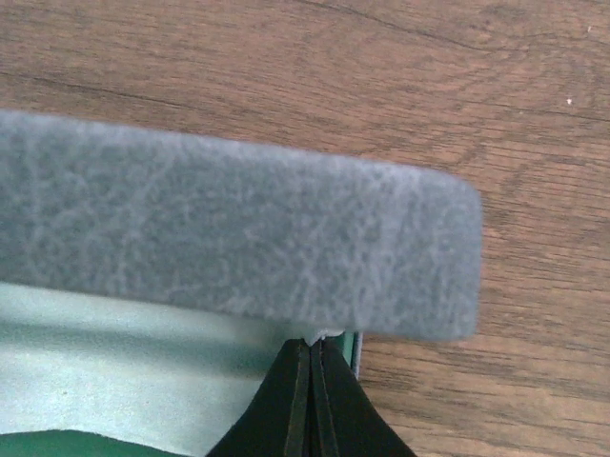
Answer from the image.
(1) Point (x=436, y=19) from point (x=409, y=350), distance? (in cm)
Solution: 11.1
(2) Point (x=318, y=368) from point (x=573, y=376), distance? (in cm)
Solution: 8.8
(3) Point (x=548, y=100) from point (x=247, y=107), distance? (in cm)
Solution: 10.1
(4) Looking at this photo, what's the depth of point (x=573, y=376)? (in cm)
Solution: 11.3
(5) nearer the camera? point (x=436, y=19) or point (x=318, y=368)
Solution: point (x=318, y=368)
